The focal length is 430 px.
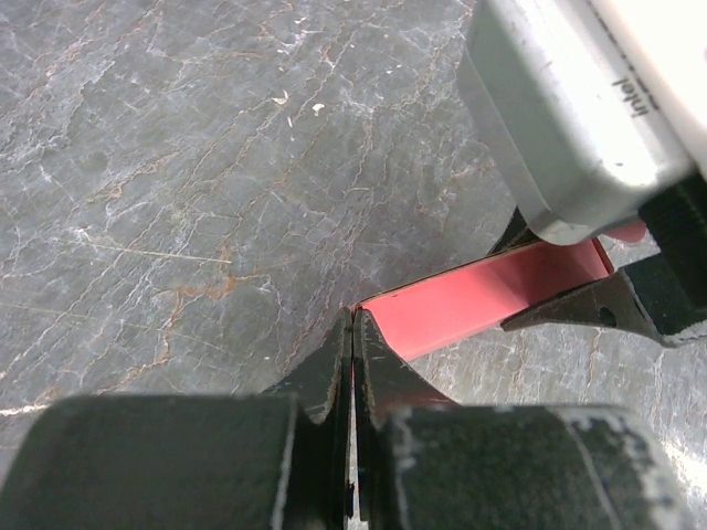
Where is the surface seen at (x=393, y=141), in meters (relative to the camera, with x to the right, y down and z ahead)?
(0.023, -0.084, 0.292)

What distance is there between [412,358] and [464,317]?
1.07 inches

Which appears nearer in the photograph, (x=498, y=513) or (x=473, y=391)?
(x=498, y=513)

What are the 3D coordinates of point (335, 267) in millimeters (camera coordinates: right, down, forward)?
(-15, 1, 253)

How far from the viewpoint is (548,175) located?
6.3 cm

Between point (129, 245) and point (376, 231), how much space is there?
13.9cm

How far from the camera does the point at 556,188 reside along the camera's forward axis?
6.3 centimetres

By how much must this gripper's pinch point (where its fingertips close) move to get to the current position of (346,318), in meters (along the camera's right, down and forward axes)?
(-0.002, -0.003, -0.010)

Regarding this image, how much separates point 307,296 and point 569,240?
0.18m

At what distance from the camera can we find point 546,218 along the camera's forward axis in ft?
0.23

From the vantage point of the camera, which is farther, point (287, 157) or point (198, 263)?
point (287, 157)

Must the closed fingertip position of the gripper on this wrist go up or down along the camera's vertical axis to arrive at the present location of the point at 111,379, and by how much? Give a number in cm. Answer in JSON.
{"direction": "down", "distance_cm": 3.6}

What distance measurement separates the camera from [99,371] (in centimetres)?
20.9

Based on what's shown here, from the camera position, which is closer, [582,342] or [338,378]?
[338,378]

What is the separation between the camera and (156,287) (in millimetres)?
228

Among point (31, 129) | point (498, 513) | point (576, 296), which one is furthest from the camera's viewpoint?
point (31, 129)

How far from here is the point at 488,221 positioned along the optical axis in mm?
287

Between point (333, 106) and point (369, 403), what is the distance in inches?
9.96

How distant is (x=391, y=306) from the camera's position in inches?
6.53

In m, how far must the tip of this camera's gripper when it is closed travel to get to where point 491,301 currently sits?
0.06

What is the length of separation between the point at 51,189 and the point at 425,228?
0.704 feet

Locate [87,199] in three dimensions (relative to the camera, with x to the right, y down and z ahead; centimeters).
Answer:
(-15.0, -3.7, 23.6)

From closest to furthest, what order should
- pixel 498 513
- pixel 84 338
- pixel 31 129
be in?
pixel 498 513
pixel 84 338
pixel 31 129

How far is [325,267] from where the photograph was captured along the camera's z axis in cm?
25.2

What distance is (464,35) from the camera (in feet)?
1.12

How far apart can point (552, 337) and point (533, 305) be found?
0.10 m

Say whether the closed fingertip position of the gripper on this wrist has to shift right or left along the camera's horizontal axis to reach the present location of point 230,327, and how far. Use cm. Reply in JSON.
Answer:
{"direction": "left", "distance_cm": 6.7}
